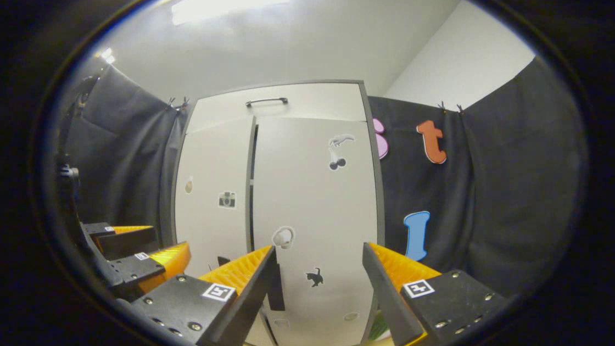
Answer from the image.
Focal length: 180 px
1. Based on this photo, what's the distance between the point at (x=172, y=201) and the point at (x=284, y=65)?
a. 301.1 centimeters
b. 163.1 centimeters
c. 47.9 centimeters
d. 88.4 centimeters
b
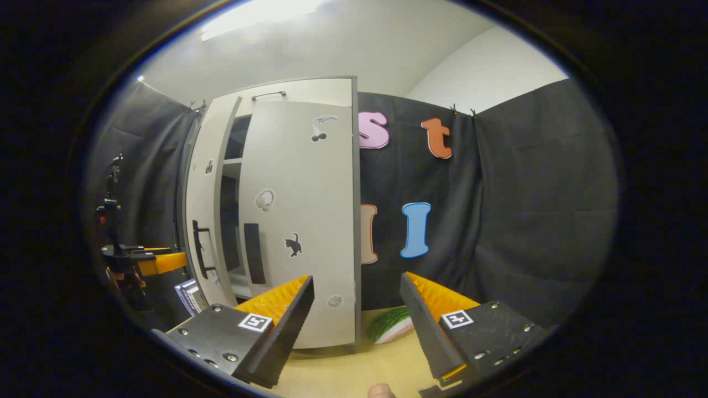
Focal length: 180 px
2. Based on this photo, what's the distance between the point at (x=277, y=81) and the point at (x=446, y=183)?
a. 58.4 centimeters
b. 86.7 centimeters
b
